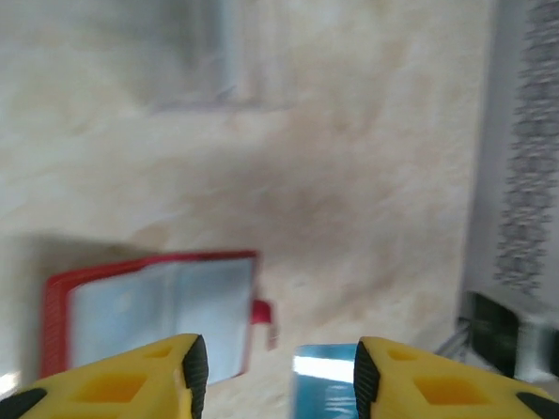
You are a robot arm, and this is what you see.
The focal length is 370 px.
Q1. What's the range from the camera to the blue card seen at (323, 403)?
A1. 17 centimetres

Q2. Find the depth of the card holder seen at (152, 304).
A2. 23 centimetres

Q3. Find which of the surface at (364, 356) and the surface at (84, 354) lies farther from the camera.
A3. The surface at (84, 354)

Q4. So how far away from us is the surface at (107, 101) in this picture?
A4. 20 centimetres

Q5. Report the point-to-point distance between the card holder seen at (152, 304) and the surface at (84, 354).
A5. 5 centimetres

